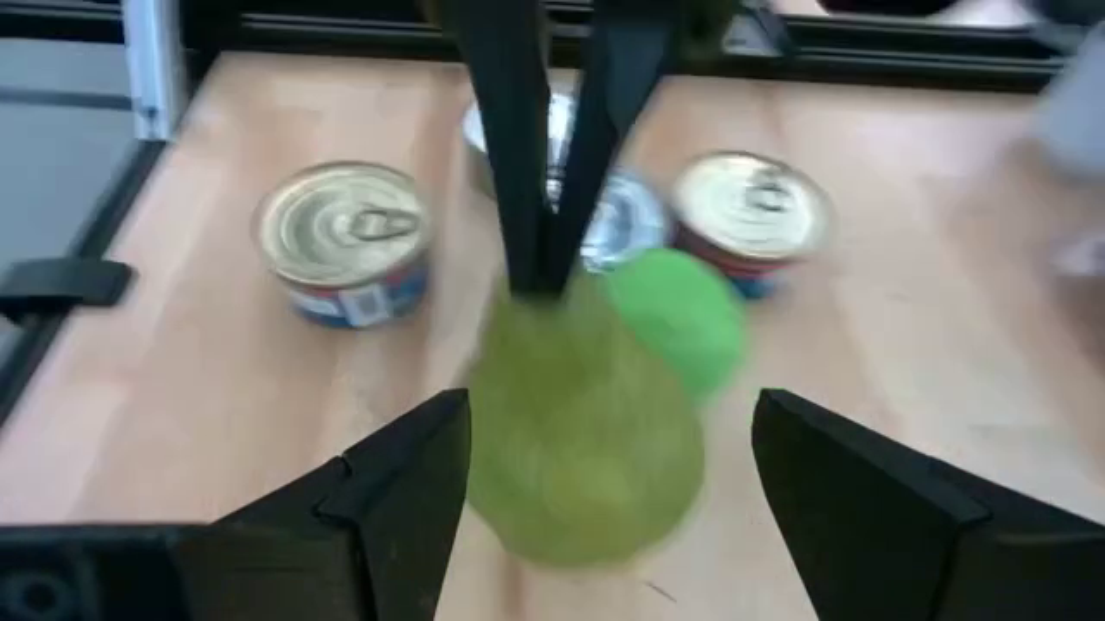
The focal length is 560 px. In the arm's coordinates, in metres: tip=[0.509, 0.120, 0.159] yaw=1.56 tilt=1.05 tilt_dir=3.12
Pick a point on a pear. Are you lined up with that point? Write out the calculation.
Pear: pixel (584, 423)
Going straight down, the gripper lands at: (592, 485)
Error right in the image: about -0.002 m
Error up in the image: about 0.012 m
Image right, in the arm's axes = (cos(yaw), sin(yaw)) = (cos(1.56), sin(1.56)) = (0.011, 1.000)
Image up, in the arm's axes = (-sin(yaw), cos(yaw)) = (-1.000, 0.011)
Move = error right * image right + error up * image up = -0.002 * (0.011, 1.000) + 0.012 * (-1.000, 0.011) = (-0.012, -0.002) m
New position = tip + move = (0.509, 0.120) + (-0.012, -0.002) = (0.497, 0.118) m
Length of the move = sqrt((-0.012)^2 + (-0.002)^2) = 0.012 m
Lined up (within 0.02 m)? 0.012 < 0.02, so yes
